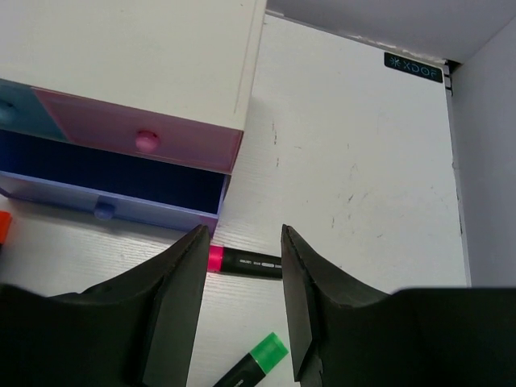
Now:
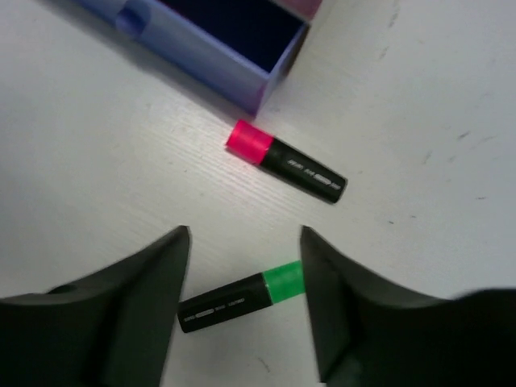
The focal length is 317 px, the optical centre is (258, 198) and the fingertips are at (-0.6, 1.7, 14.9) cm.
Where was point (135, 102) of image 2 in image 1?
[111, 257]
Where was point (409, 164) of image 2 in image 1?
[322, 231]
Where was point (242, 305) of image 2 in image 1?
[243, 385]
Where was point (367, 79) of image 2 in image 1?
[272, 183]
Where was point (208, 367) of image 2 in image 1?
out of view
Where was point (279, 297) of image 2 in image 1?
[268, 367]
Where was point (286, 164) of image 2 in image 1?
[239, 263]
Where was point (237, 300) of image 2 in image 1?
[237, 383]
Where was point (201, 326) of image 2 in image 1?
out of view
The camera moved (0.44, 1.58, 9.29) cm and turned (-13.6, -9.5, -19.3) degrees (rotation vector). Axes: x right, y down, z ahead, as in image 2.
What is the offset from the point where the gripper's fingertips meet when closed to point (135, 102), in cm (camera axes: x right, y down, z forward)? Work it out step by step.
In image 1: (111, 257)
Lens distortion: small
With the camera's turn undone = (111, 257) rotated by (13.6, 9.5, 19.3) degrees = (172, 141)
Parallax in y = 141 - 102 = 39 px
Pixels from centre = 141 - 198 = -57 px
Depth = (focal length * move down - pixels from centre * move ahead) / parallax = (317 * 1.58 - (-57) * 9.29) / 39 = (500.86 - (-529.53)) / 39 = 1030.39 / 39 = 26.4 cm
Right of the camera ~ -10.4 cm
Down from the camera ~ -8.0 cm
From the fingertips = (right, down, depth) - fingertips = (-10.4, -8.0, 26.4) - (-0.6, 1.7, 14.9) = (-9.8, -9.7, 11.5) cm
Is that point where the fingertips would close? no
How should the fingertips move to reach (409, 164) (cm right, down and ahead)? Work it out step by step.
In image 1: (322, 231)
Lens distortion: small
With the camera's turn undone = (322, 231) rotated by (13.6, 9.5, 19.3) degrees = (375, 186)
Parallax in x = 375 - 409 = -34 px
Pixels from centre = 375 - 258 = 117 px
Depth = (focal length * move right - pixels from centre * move ahead) / parallax = (317 * 0.44 - 117 * 9.29) / (-34) = (139.48 - 1086.93) / (-34) = -947.45 / (-34) = 27.9 cm
Right of the camera ~ 13.5 cm
Down from the camera ~ -3.0 cm
From the fingertips = (right, down, depth) - fingertips = (13.5, -3.0, 27.9) - (-0.6, 1.7, 14.9) = (14.1, -4.7, 13.0) cm
Is that point where the fingertips would close? no
